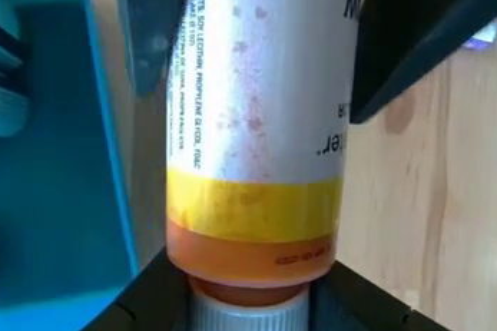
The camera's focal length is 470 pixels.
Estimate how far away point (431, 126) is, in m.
0.274
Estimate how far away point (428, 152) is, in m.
0.275
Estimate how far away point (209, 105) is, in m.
0.077
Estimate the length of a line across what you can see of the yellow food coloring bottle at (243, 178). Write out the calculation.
Actual size ~ 3.2 cm
Opposite edges: (167, 171), (341, 188)
Size in pixels = sqrt((341 - 167)**2 + (188 - 171)**2) = 175 px
